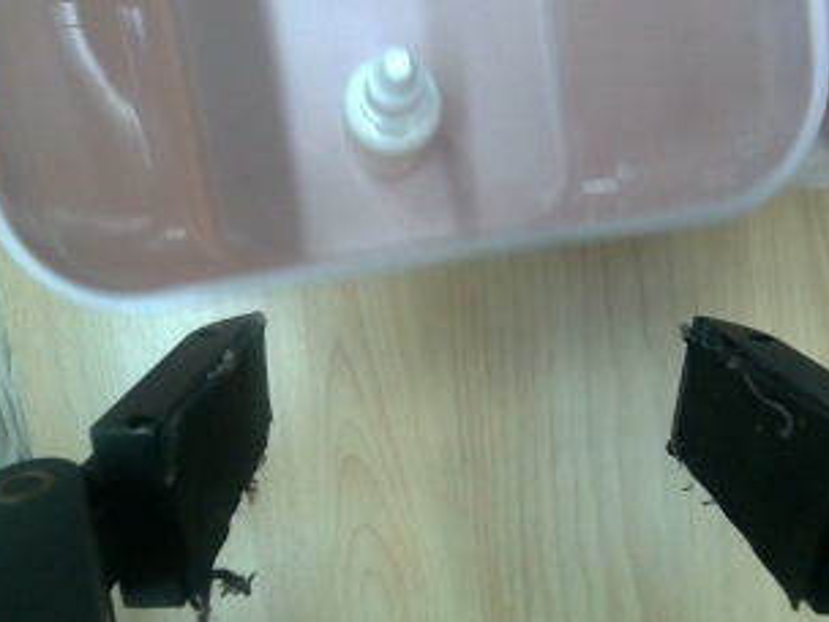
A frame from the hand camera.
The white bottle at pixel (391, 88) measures 4.0 cm across.
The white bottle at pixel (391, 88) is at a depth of 22.7 cm.
